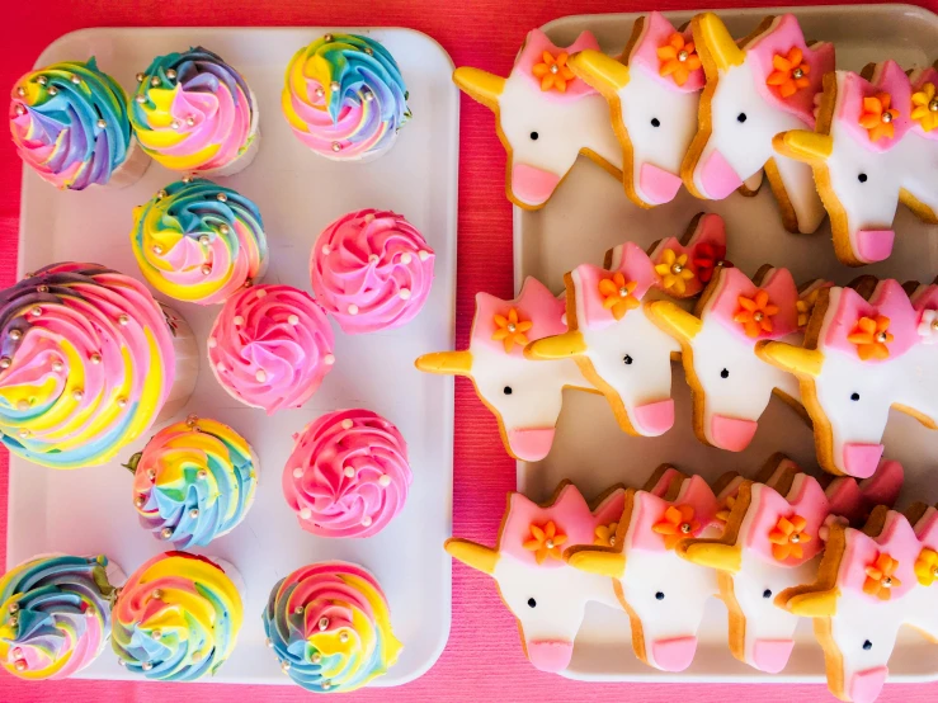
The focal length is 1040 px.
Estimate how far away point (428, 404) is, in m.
0.585
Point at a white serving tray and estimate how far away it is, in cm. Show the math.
Pixel: (352, 378)
Edge pixels: (270, 33), (281, 683)
Size in the image = √((281 - 270)² + (683 - 33)²) = 650 px
Actual size ≈ 36.6 cm
Distance from the camera = focal length × actual size / size in the image = 1040 × 36.6 / 650 = 58.6 cm
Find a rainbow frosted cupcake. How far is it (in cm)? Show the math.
Pixel: (75, 127)
Edge pixels: (23, 76), (133, 182)
Size in the image = √((133 - 23)² + (182 - 76)²) = 153 px
Actual size ≈ 7.9 cm
Distance from the camera = focal length × actual size / size in the image = 1040 × 7.9 / 153 = 53.7 cm
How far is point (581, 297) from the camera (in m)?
0.532
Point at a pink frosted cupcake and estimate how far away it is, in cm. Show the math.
Pixel: (270, 347)
Edge pixels: (268, 414), (274, 286)
Size in the image = √((274 - 268)² + (414 - 286)²) = 128 px
Actual size ≈ 6.5 cm
Distance from the camera = focal length × actual size / size in the image = 1040 × 6.5 / 128 = 52.8 cm
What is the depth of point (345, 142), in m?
0.552
